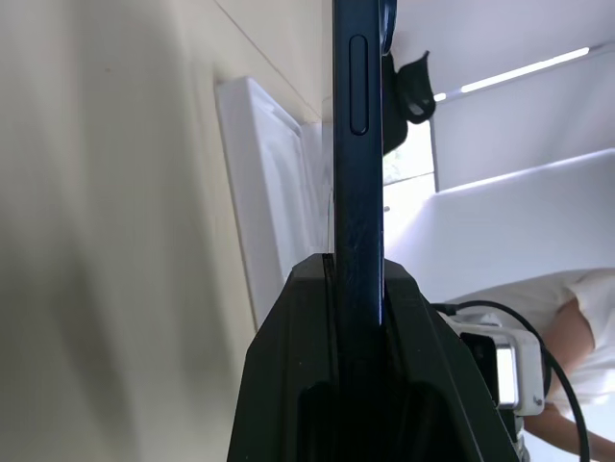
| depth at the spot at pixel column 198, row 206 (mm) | 191 |
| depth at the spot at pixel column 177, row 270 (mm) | 163 |
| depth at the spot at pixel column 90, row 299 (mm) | 119 |
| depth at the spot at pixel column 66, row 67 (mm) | 132 |
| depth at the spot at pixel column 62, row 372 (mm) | 106 |
